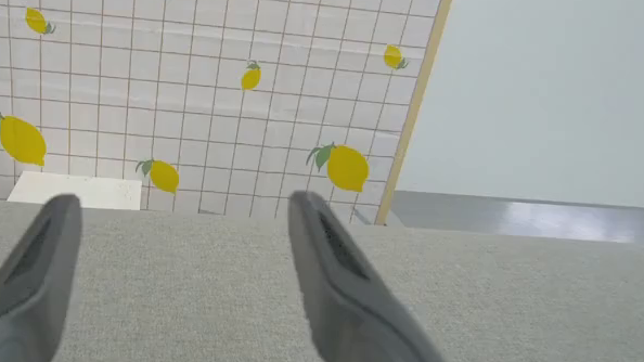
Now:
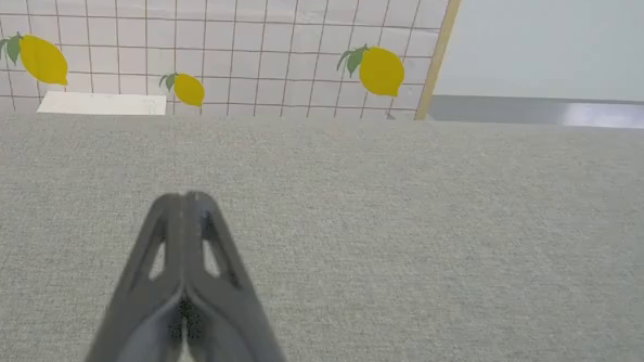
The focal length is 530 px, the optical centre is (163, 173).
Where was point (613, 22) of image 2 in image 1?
[552, 130]
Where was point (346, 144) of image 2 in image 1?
hidden
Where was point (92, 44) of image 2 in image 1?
[72, 128]
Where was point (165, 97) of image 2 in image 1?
[140, 182]
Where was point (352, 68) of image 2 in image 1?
[320, 164]
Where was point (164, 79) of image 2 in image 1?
[140, 165]
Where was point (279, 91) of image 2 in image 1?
[251, 182]
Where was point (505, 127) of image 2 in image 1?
[475, 238]
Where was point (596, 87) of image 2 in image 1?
[540, 188]
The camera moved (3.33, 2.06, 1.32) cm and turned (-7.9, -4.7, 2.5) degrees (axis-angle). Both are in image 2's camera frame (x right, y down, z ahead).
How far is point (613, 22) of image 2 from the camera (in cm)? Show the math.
In image 1: (552, 130)
Lens distortion: too large to triangulate
Estimated depth ≈ 104.0 cm
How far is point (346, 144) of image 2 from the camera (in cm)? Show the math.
In image 1: hidden, so can't triangulate
Estimated depth ≈ 39.4 cm
